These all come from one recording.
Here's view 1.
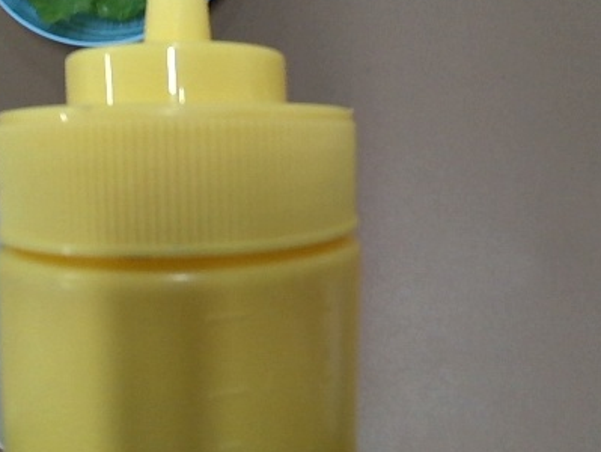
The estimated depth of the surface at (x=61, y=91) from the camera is 0.383 m.
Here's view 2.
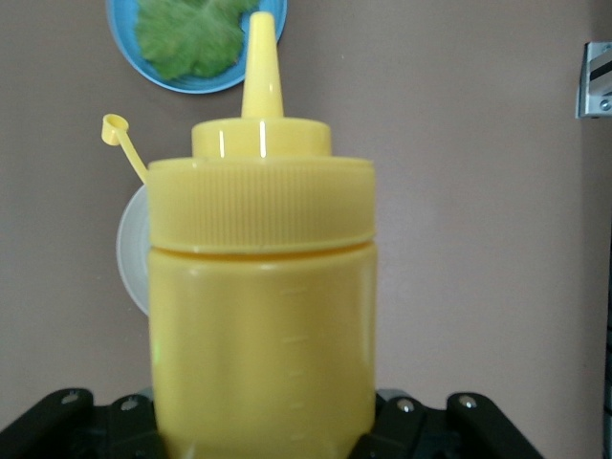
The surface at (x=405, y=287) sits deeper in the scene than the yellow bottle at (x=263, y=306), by 0.355 m.
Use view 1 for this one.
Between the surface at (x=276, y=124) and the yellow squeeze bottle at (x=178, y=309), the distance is 0.027 m.
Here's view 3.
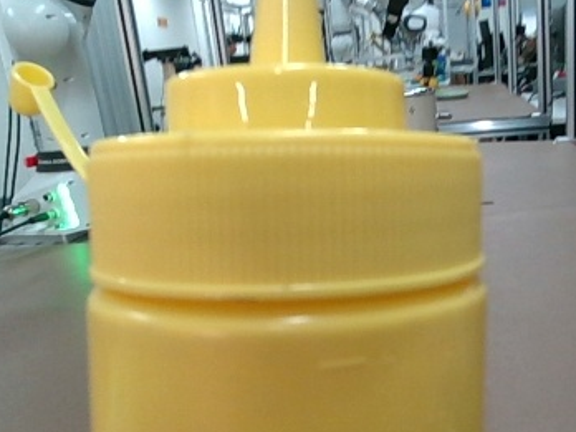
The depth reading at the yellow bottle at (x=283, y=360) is 0.072 m.
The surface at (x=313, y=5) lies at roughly 0.102 m from the camera.
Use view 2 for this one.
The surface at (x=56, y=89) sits 0.438 m from the camera.
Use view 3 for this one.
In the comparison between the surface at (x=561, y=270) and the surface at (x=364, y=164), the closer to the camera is the surface at (x=364, y=164).
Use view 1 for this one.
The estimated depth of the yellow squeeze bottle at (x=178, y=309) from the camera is 0.071 m.
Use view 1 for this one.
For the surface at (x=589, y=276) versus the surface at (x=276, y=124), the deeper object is the surface at (x=589, y=276).
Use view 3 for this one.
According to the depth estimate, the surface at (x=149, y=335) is 0.077 m from the camera.
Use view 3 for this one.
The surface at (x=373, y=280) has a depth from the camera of 0.074 m.
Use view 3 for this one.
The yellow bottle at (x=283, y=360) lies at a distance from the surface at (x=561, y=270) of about 0.684 m.
